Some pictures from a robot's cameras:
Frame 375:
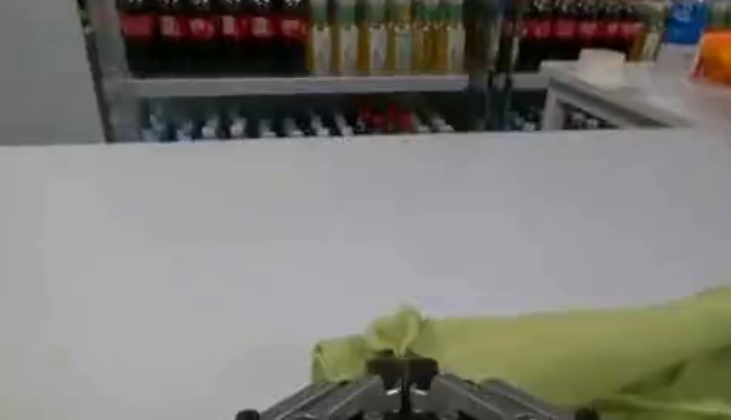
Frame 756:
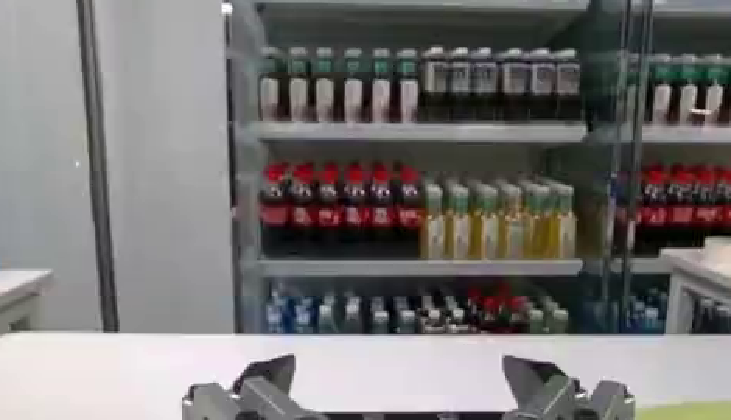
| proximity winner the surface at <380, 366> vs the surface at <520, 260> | The surface at <380, 366> |
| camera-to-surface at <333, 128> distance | 1343 mm |
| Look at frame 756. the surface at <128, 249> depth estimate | 1956 mm |
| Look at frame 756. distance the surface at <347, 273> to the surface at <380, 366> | 779 mm |
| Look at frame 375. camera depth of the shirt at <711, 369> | 279 mm |
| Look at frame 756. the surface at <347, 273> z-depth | 1351 mm |
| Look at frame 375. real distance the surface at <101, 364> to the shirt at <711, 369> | 344 mm |
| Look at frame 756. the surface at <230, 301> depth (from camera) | 1984 mm |
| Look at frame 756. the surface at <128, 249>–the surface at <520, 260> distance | 1444 mm |
